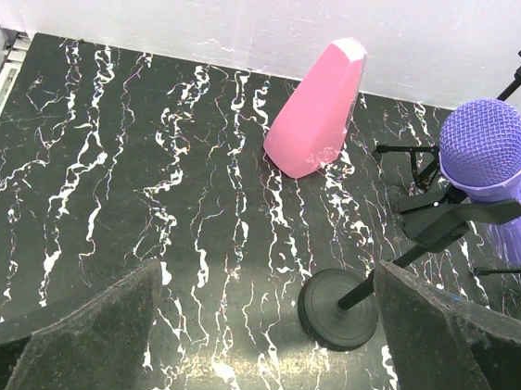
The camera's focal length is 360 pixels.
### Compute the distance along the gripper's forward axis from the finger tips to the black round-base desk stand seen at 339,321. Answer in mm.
120

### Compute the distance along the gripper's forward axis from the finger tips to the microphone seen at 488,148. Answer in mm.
69

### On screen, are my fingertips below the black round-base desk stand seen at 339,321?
no

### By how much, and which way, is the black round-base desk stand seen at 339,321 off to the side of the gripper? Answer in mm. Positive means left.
-87

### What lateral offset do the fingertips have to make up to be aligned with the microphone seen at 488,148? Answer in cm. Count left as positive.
-11.4

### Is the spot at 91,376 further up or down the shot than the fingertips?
down

